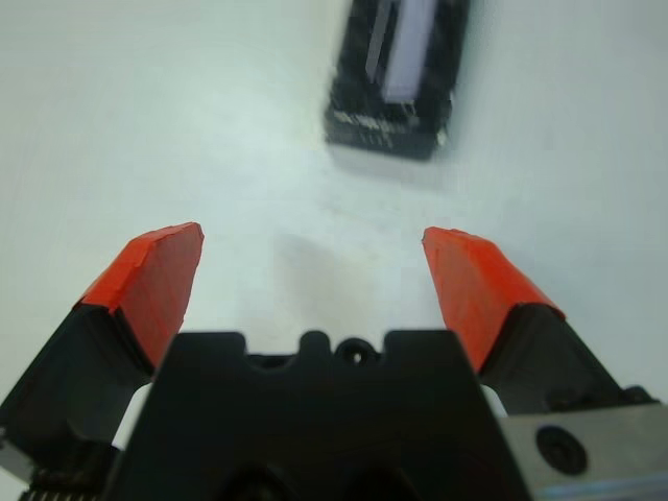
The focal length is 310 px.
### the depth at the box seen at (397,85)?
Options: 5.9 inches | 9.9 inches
5.9 inches

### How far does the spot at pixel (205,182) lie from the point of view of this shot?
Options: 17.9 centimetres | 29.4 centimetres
17.9 centimetres

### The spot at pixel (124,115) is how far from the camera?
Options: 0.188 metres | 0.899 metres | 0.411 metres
0.188 metres

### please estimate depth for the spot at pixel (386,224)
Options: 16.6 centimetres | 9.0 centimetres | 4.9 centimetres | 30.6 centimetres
16.6 centimetres

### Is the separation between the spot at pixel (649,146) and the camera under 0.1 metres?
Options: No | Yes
No

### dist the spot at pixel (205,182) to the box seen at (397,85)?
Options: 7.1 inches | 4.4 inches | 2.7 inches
4.4 inches

